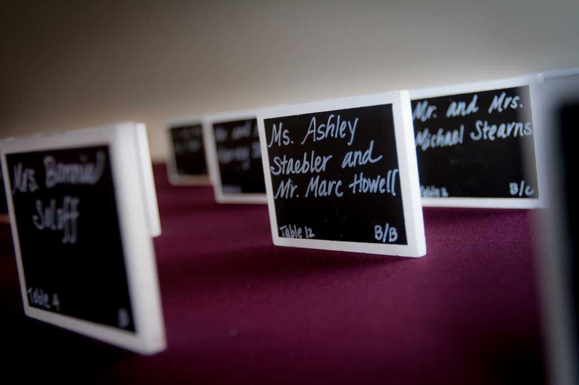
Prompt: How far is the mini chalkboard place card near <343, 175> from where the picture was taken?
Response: Close to 43.2cm.

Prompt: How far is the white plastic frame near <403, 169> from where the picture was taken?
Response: Close to 40.3cm.

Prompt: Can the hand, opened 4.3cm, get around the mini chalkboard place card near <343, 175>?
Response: no

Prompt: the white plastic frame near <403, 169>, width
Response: Maybe 9.6cm.

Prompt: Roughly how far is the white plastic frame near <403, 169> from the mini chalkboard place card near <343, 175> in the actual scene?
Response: ~4.0cm

